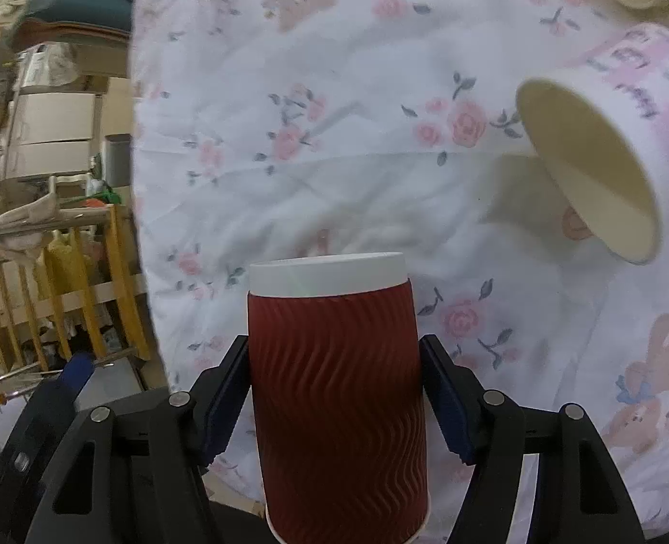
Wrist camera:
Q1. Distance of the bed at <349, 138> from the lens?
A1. 13.3 centimeters.

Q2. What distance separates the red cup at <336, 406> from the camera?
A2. Its depth is about 8.4 centimeters.

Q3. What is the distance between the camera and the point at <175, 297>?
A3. The point at <175, 297> sits about 22.0 centimeters away.

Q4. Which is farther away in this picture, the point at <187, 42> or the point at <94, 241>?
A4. I'd go with the point at <94, 241>.

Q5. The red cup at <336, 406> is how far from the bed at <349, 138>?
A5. Somewhere around 11.7 centimeters.

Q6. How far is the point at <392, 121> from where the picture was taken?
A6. Its depth is about 12.2 centimeters.

